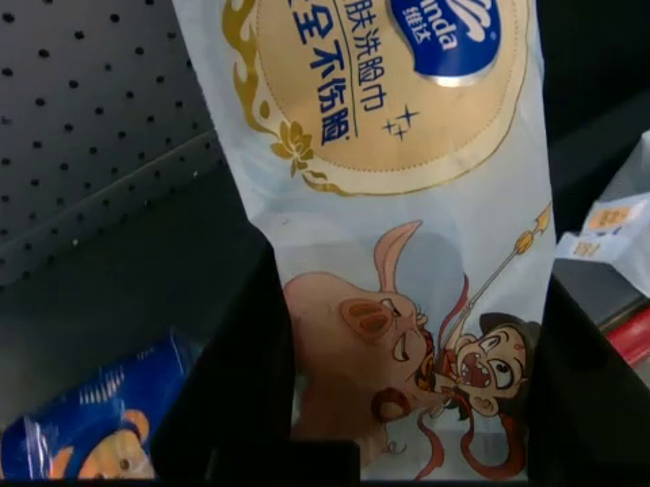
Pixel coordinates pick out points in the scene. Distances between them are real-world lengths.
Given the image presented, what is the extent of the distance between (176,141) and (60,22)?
116 millimetres

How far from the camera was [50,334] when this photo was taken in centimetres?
39.0

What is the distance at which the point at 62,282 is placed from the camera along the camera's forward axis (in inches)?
16.21

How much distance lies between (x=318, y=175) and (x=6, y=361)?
0.411 meters

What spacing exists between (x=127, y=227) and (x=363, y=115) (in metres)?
0.380

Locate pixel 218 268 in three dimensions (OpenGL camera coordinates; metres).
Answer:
(-0.088, -0.022, -0.378)

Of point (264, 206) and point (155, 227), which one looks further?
point (155, 227)

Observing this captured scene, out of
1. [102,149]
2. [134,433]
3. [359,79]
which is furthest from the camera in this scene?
[102,149]

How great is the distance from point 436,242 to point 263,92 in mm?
49

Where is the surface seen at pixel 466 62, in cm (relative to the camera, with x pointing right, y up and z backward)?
(2.8, 3.5, -8.6)

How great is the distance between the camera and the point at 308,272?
0.098 meters

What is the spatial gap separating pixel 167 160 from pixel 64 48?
0.114m

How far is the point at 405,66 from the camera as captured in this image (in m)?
0.088

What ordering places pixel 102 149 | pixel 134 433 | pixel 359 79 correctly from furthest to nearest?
pixel 102 149, pixel 134 433, pixel 359 79

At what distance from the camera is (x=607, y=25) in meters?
0.393

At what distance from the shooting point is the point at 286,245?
0.321 ft

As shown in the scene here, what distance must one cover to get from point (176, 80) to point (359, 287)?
312 mm

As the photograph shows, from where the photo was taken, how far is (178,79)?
0.352m

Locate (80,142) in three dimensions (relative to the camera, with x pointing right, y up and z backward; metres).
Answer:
(-0.186, 0.077, -0.356)

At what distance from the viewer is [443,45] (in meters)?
0.085

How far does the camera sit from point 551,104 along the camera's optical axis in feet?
1.205

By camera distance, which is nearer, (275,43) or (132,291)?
(275,43)

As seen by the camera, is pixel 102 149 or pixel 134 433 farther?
pixel 102 149
